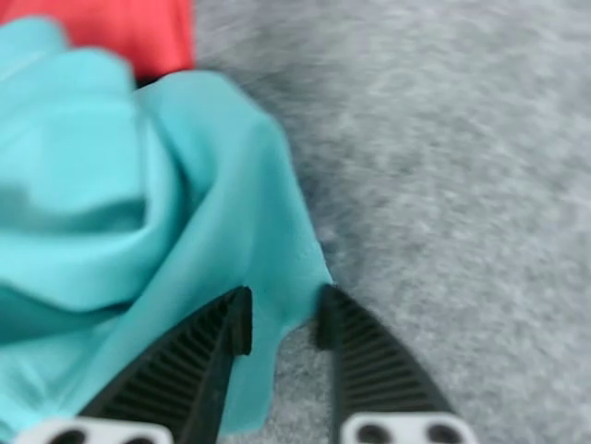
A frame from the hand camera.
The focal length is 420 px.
Query: Need depth of pixel column 157, row 46 from the camera. (in mm) Digits only.
Result: 150
Query: Compare pixel column 586, row 365 with pixel column 341, row 40: which one is closer to the camera?
Result: pixel column 586, row 365
Query: How far are pixel column 157, row 46 and pixel column 300, row 224 from each other, in mm? Digits only.
Result: 86
